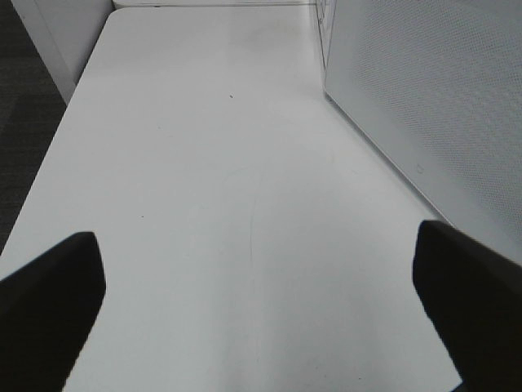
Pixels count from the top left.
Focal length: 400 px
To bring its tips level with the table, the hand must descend 9.5 inches.
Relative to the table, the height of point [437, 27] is 6.8 inches.
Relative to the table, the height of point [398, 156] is 1.0 inches.
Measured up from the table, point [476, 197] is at 2.5 inches.
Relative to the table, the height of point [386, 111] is 2.5 inches.
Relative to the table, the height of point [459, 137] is 4.0 inches.
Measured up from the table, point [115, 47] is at 0.0 inches.
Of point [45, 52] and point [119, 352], point [45, 52] is higher.
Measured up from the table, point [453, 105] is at 4.9 inches.
